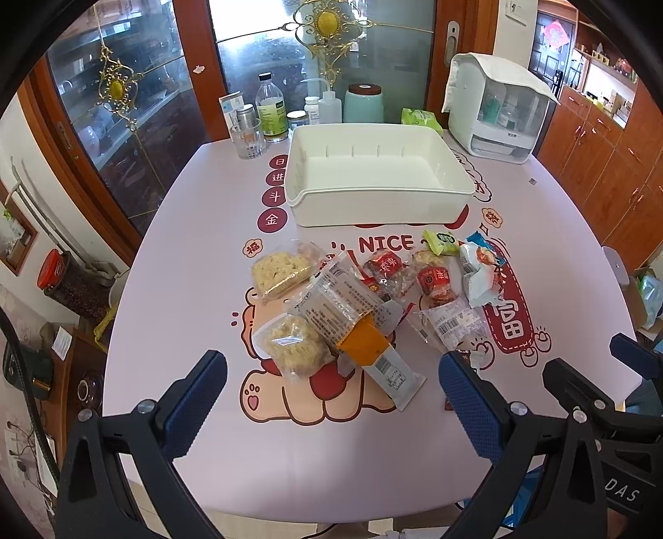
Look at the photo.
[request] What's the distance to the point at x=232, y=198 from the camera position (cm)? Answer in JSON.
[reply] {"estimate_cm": 48.6}
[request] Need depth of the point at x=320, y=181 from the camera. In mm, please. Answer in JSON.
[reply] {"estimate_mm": 493}
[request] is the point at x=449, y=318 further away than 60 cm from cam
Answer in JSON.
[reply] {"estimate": false}
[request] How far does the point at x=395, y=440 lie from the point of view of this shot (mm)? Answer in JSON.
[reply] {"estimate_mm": 252}
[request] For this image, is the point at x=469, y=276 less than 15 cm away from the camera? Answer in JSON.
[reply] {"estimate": false}
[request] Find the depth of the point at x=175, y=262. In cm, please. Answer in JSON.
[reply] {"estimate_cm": 40.6}
